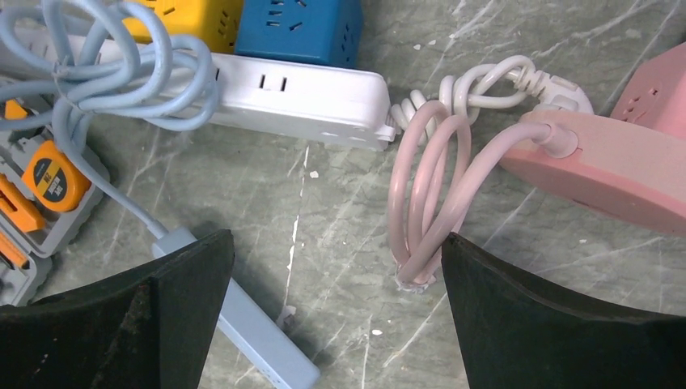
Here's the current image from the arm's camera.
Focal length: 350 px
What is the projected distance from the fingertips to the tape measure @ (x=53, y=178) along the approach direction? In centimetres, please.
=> 12.8 centimetres
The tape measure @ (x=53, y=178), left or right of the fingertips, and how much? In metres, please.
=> left 0.261 metres
